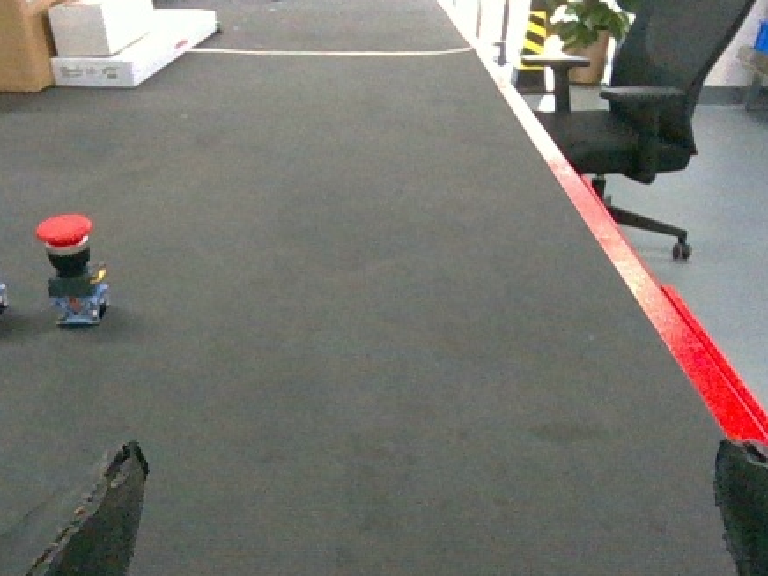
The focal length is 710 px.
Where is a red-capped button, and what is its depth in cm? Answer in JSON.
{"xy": [62, 231], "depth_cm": 49.9}
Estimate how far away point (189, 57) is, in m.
1.377
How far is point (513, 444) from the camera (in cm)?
42.9
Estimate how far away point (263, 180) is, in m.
0.820
